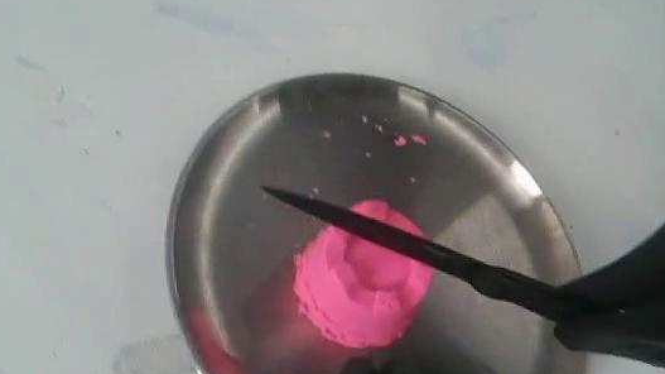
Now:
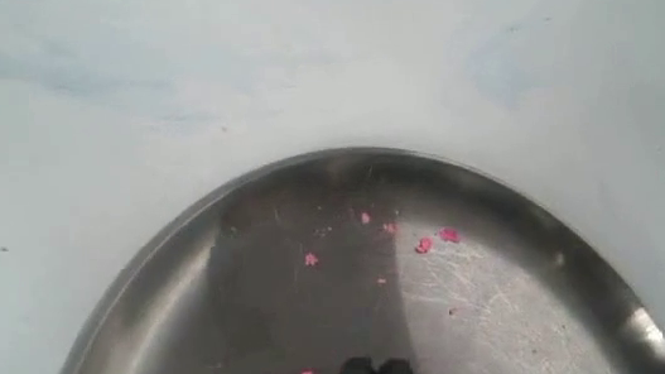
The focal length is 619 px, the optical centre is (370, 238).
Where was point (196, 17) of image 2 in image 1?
[285, 2]
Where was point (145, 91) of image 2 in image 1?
[251, 39]
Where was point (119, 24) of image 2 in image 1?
[241, 3]
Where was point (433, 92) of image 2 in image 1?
[433, 60]
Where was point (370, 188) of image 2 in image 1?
[372, 104]
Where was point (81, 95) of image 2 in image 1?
[217, 37]
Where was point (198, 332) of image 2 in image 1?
[261, 155]
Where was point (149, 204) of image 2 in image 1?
[245, 94]
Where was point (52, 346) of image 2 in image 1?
[191, 147]
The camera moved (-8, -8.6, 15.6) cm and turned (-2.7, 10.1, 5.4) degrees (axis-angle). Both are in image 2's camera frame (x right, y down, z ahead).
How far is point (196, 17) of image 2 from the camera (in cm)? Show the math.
Same point in image 1: (285, 2)
Lens distortion: small
With the camera's turn undone = (285, 2) rotated by (2.7, -10.1, -5.4) degrees = (142, -29)
Shift in x = 142 - 196 = -54 px
Pixels from centre = 142 - 370 = -228 px
Depth = (focal length * move right - pixels from centre * move ahead) / shift = (619 * (-8) - (-228) * 15.6) / (-54) = (-4952 - (-3556.8)) / (-54) = -1395.2 / (-54) = 25.8 cm
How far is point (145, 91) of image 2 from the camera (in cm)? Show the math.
Same point in image 1: (251, 39)
Lens distortion: small
With the camera's turn undone = (251, 39) rotated by (2.7, -10.1, -5.4) degrees = (108, 13)
Shift in y = 13 - 91 = -78 px
Pixels from centre = 13 - 238 = -225 px
Depth = (focal length * move down - pixels from centre * move ahead) / shift = (619 * (-8.6) - (-225) * 15.6) / (-78) = (-5323.4 - (-3510)) / (-78) = -1813.4 / (-78) = 23.2 cm
